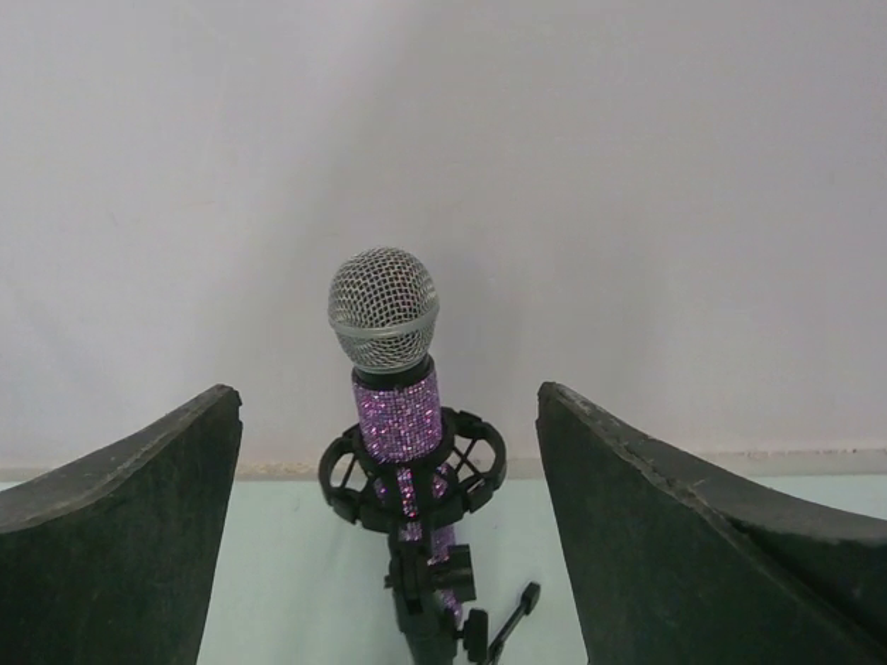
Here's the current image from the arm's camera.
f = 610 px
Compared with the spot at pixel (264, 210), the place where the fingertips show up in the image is lower.
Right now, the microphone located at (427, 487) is 15.1 cm from the gripper tips.
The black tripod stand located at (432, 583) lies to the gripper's right.
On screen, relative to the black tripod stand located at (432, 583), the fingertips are higher.
